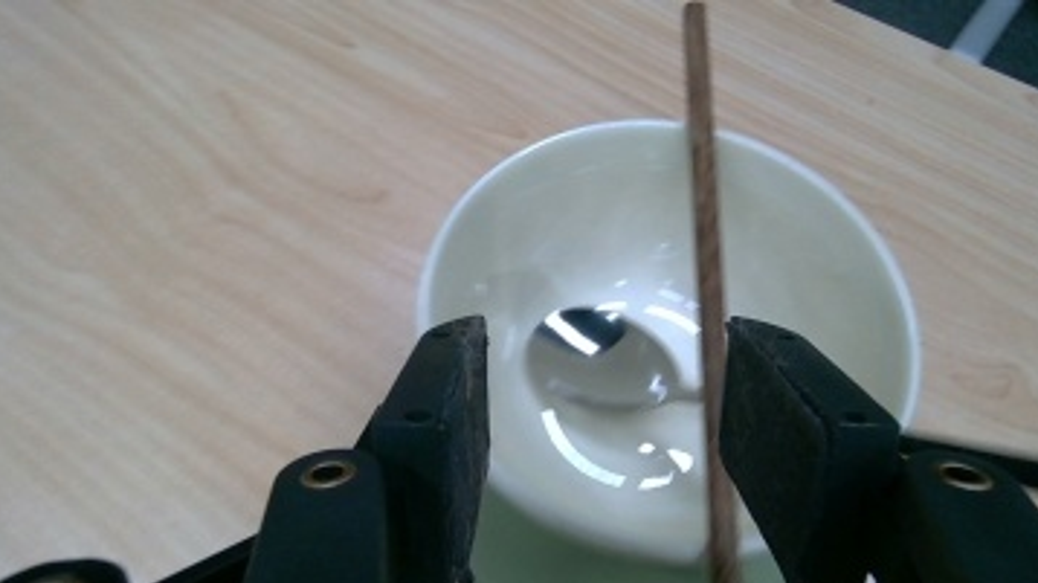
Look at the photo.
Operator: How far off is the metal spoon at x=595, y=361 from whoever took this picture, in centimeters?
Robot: 19.7 cm
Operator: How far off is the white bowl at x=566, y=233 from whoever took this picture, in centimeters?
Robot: 20.2 cm
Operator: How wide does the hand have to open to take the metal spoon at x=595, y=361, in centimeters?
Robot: 4.4 cm
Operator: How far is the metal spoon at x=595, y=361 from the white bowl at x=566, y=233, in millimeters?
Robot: 42 mm
